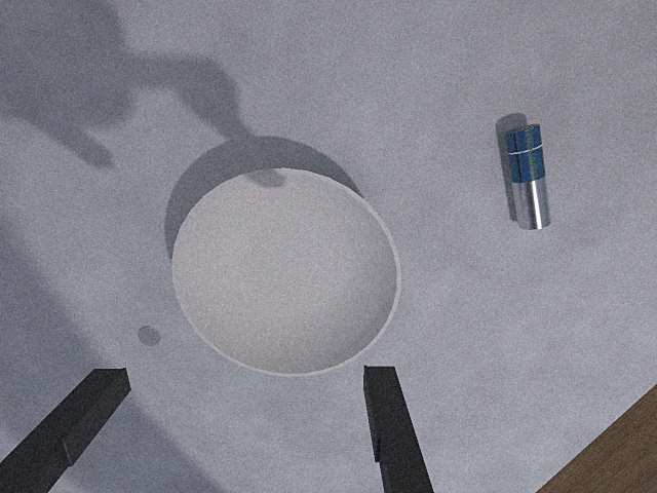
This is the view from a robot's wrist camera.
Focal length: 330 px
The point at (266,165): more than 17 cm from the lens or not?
yep

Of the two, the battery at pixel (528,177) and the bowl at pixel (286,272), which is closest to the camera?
the battery

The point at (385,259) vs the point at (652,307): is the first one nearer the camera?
yep

